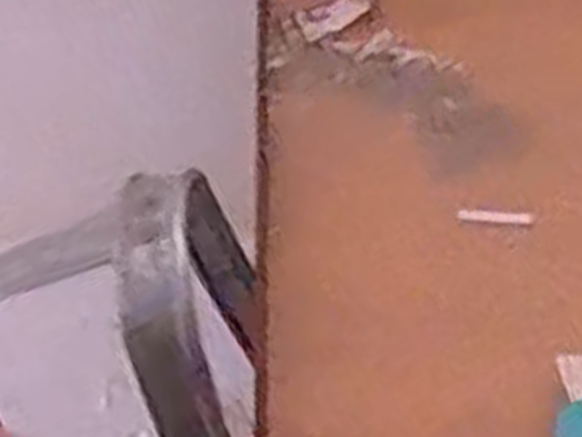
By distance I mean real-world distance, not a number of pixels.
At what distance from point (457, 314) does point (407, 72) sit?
151mm

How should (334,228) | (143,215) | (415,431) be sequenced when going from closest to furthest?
1. (143,215)
2. (415,431)
3. (334,228)

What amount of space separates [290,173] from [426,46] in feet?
0.365

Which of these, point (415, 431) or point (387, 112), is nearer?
point (415, 431)

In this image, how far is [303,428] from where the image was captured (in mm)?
526

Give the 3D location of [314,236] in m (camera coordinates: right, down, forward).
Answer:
(0.011, 0.008, 0.583)

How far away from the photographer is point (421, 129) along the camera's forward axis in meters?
0.623

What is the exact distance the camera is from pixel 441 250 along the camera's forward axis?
0.576m

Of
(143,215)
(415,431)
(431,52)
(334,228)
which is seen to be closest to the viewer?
(143,215)

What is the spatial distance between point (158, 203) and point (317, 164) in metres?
0.171

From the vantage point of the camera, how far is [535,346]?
54.0 centimetres

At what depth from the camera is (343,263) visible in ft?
1.880

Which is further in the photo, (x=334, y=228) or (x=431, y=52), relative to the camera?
(x=431, y=52)

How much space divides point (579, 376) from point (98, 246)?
198 mm

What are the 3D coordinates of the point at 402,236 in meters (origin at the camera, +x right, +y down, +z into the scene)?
(0.053, 0.008, 0.580)

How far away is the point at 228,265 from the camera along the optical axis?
0.550 meters

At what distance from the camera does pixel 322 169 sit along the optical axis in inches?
23.94

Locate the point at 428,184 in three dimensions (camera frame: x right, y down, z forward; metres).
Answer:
(0.067, -0.017, 0.600)

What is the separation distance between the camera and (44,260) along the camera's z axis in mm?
461

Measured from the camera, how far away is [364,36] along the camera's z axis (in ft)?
2.161

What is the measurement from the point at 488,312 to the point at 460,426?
60 millimetres

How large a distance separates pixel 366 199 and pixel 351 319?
0.219 feet

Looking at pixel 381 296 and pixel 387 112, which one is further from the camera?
pixel 387 112
